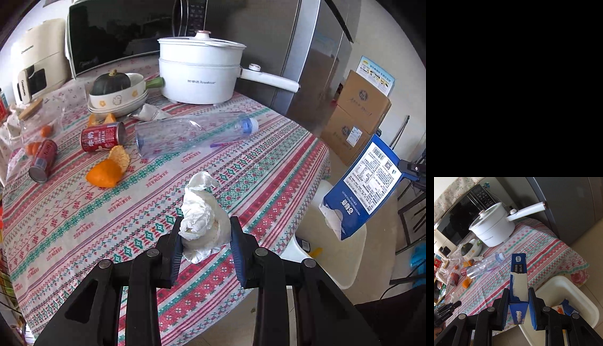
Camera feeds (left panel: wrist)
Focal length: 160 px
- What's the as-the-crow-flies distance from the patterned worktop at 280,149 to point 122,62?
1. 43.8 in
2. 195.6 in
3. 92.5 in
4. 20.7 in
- 4. 20.7 in
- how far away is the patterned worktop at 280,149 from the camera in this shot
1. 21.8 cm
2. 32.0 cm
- 2. 32.0 cm
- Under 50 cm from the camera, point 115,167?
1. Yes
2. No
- 1. Yes
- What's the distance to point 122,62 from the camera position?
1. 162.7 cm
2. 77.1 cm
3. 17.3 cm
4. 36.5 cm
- 4. 36.5 cm
